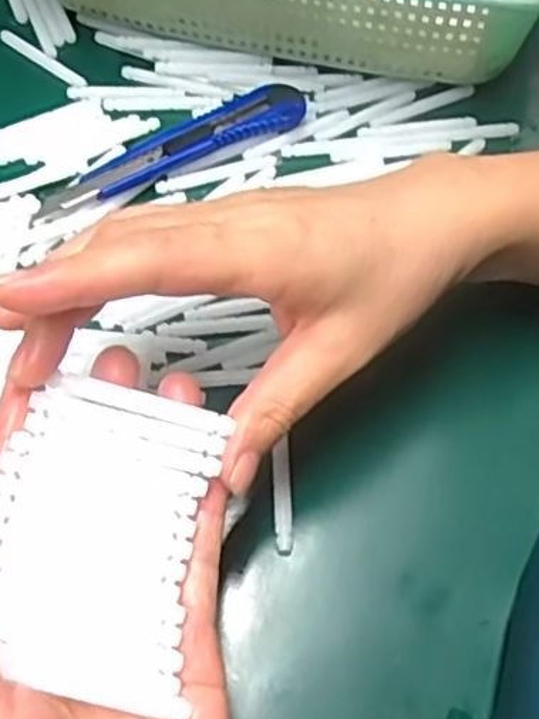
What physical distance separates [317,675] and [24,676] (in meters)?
0.113

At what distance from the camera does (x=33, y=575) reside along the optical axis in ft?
0.745

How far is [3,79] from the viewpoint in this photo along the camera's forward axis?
1.343 ft

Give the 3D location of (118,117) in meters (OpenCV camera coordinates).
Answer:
(-0.075, -0.120, 0.398)

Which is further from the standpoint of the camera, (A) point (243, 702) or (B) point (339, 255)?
(A) point (243, 702)

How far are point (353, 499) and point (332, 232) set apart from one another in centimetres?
12.0

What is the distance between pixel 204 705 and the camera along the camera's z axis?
9.22 inches

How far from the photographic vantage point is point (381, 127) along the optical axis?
15.78 inches

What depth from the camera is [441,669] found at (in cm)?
29.1

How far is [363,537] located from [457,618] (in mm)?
43

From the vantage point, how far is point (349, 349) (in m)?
0.254

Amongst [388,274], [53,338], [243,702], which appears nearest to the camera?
[53,338]

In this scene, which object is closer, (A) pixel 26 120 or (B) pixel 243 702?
(B) pixel 243 702

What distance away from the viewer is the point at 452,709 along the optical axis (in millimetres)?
286

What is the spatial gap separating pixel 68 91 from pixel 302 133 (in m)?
0.121

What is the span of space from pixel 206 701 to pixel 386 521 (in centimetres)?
10.9

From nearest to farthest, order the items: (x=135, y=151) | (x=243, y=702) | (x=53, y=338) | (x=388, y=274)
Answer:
1. (x=53, y=338)
2. (x=388, y=274)
3. (x=243, y=702)
4. (x=135, y=151)

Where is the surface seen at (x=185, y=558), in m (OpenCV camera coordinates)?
(-0.025, 0.059, 0.245)

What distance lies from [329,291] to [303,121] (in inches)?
7.25

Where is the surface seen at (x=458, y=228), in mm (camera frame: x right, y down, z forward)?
(62, -43, 269)

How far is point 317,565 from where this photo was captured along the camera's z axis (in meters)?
0.306

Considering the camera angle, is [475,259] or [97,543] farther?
[475,259]

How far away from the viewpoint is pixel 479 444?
339 mm
